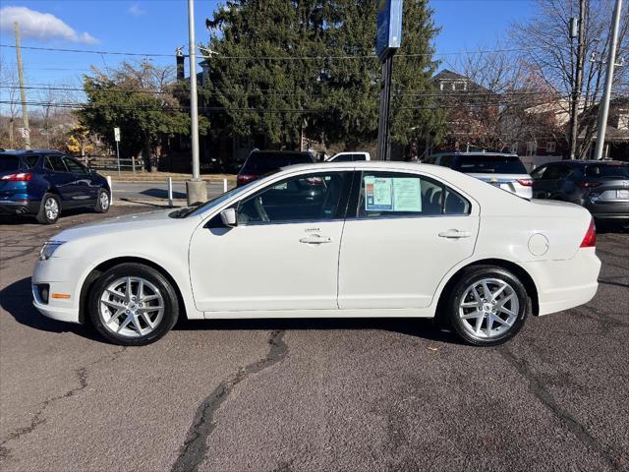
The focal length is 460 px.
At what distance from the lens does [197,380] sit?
3.47m

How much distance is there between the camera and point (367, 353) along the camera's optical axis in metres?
3.91

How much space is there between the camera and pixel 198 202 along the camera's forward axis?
1392 cm

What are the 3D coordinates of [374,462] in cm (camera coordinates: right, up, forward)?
(34, -126, 255)

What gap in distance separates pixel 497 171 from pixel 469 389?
7.48m

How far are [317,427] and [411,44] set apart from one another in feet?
108

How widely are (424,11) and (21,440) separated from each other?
3518 centimetres

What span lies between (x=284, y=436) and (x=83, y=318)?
229 centimetres

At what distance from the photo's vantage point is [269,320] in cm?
469

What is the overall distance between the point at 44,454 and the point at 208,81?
108ft

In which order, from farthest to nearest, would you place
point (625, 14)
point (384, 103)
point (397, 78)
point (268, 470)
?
point (397, 78)
point (625, 14)
point (384, 103)
point (268, 470)

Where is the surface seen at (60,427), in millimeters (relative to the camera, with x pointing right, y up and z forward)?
(-1602, -1206, 2896)

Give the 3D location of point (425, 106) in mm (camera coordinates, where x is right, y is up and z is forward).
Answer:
(7832, 9155, 32531)

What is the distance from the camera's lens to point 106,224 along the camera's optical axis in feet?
14.0

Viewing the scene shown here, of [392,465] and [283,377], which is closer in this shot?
[392,465]

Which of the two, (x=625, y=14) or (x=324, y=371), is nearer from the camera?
(x=324, y=371)

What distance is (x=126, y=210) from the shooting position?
13.3 m

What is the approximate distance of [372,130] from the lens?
32.6m

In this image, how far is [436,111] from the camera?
108 ft

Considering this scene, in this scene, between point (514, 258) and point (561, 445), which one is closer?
point (561, 445)

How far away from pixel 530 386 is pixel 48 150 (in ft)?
37.2

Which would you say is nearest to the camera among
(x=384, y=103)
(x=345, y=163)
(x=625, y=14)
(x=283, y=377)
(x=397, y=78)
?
(x=283, y=377)

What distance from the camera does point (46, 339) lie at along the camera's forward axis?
4.21m
